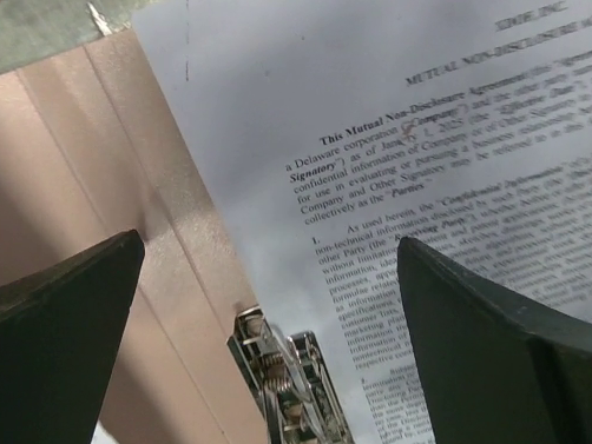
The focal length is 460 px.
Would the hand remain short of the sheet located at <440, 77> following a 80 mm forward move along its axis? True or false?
false

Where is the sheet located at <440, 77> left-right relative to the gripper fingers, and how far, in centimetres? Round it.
right by 5

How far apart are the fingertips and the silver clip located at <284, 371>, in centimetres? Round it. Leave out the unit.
6

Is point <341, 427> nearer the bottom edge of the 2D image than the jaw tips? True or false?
true

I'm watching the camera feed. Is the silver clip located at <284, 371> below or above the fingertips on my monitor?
below

